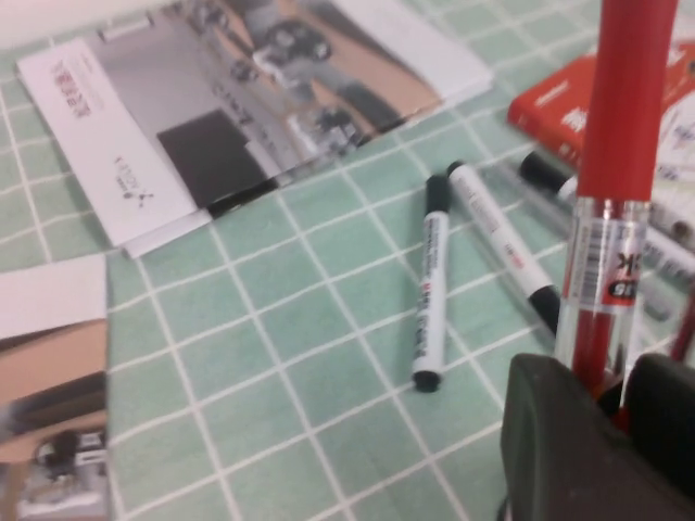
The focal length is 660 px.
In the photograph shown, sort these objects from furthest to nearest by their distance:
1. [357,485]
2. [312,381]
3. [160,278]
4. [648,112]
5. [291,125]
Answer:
[291,125] > [160,278] > [312,381] > [357,485] > [648,112]

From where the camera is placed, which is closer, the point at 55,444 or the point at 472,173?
the point at 55,444

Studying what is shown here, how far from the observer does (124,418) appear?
34.5 cm

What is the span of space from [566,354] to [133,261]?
1.106 feet

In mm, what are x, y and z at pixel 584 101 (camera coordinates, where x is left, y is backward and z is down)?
(-170, -462, -117)

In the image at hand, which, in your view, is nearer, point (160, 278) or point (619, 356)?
point (619, 356)

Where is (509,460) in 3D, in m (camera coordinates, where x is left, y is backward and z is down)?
(-0.030, -0.116, 0.034)

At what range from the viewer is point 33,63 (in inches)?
20.35

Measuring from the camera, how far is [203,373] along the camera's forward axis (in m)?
0.360

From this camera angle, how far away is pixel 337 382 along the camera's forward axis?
0.356 metres

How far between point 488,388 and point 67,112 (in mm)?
352

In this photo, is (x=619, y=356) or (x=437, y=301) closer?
(x=619, y=356)

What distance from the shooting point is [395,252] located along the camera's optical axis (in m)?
0.409

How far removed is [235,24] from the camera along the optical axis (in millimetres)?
540

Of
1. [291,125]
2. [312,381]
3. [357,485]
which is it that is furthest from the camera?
[291,125]

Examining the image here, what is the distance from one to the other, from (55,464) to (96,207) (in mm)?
163

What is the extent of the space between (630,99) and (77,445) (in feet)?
1.028

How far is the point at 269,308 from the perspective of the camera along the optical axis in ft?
1.263

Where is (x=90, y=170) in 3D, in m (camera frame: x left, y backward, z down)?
(0.166, -0.441, -0.065)

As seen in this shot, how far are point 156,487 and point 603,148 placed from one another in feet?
0.929

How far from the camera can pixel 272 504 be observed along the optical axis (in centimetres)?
31.8

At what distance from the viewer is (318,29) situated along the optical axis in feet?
1.746

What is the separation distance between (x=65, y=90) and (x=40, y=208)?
11.4 cm
